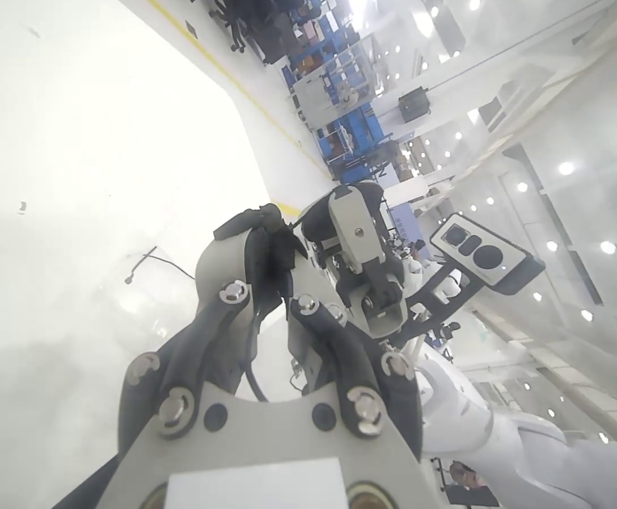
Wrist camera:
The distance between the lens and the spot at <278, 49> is 344.2cm.
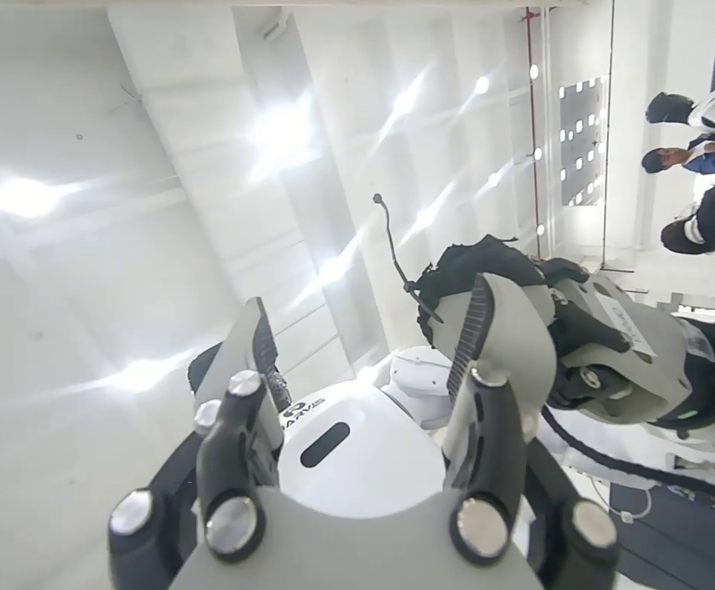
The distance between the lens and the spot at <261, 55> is 472.9cm.
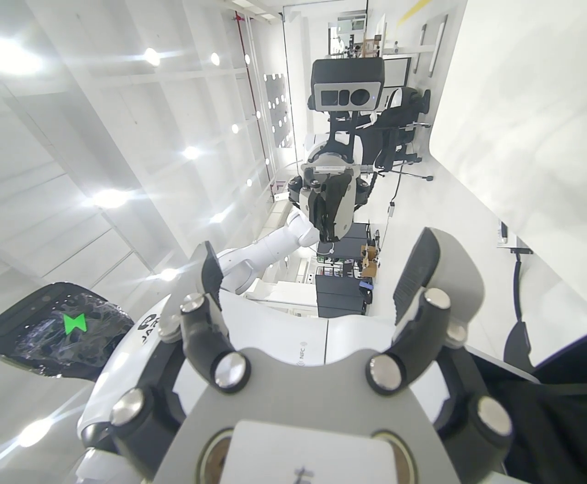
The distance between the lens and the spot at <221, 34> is 536.3cm.
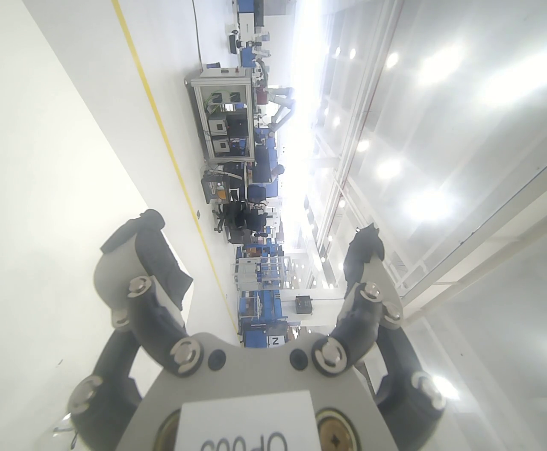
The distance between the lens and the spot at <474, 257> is 294.8cm.
